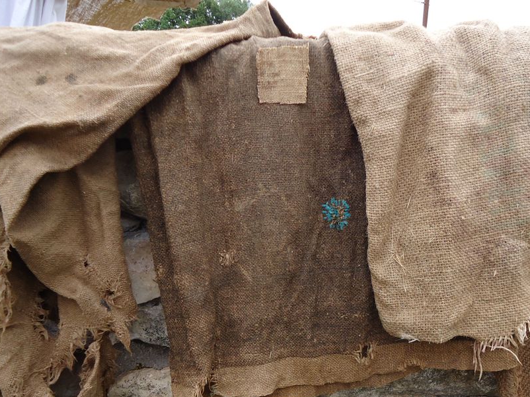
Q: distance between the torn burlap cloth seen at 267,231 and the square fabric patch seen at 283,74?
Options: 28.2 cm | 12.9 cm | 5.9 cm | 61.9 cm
28.2 cm
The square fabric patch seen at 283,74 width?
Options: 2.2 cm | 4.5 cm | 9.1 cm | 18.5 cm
9.1 cm
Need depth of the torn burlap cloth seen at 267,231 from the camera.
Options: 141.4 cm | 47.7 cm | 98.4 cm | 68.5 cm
98.4 cm
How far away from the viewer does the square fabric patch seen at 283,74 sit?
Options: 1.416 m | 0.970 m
0.970 m
